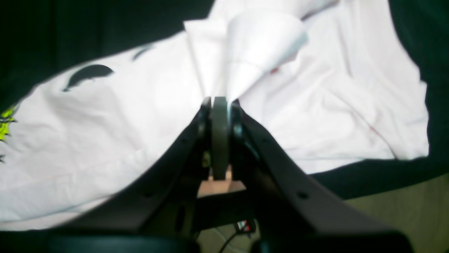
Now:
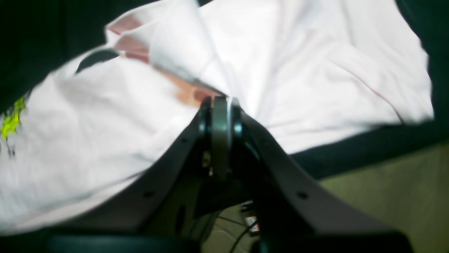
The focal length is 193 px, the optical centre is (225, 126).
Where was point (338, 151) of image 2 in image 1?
[330, 181]
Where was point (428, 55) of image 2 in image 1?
[426, 89]
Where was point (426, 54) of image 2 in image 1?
[425, 88]
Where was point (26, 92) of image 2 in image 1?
[14, 102]
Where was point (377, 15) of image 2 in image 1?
[377, 45]
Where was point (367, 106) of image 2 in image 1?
[361, 138]
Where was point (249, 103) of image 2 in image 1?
hidden
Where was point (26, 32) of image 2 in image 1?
[15, 41]
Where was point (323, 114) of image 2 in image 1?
[316, 142]
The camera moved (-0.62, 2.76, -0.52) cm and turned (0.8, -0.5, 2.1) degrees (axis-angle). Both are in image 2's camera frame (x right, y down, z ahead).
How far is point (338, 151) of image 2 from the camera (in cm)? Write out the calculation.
Same point in image 1: (330, 181)
Lens distortion: small
Corrected for the turn = (330, 181) rotated by (-0.8, 0.5, -2.1) degrees = (335, 180)
Disparity in y = 180 - 151 = 29 px
Pixels from centre = 180 - 126 = 54 px
Depth = (focal length * move down - pixels from centre * move ahead) / disparity = (193 * 2.76 - 54 * (-0.52)) / 29 = (532.68 - (-28.08)) / 29 = 560.76 / 29 = 19.3 cm
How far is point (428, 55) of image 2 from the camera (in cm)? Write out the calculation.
Same point in image 1: (426, 89)
Lens distortion: too large to triangulate
Depth by eye ~ 17.2 cm
